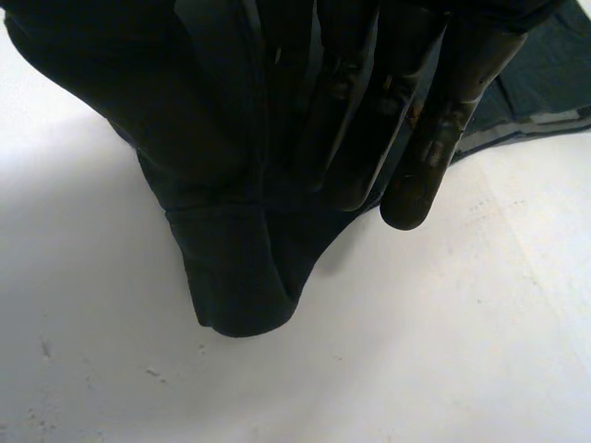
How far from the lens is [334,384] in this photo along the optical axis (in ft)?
0.447

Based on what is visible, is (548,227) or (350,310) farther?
(548,227)

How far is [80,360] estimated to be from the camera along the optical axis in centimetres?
10.6

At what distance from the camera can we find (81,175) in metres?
0.117

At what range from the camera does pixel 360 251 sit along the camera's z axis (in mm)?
158

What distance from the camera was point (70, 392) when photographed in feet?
0.339

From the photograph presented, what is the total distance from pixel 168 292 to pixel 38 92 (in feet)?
0.258

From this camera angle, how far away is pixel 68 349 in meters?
0.105

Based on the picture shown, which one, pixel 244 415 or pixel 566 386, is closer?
pixel 244 415

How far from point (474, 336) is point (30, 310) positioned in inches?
7.19

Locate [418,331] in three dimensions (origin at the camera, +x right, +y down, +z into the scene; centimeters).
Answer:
(5.6, 5.1, 16.2)

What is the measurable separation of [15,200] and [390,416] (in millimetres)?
153

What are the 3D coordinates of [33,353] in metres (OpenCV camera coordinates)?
(-0.073, 0.039, 0.102)

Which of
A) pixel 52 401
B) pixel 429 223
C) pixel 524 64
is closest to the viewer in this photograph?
pixel 52 401

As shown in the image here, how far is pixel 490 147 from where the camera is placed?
0.760ft

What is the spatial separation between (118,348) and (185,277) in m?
0.029

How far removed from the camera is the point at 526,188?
0.234 m

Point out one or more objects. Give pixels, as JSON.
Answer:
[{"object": "cloth", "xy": [232, 276]}]
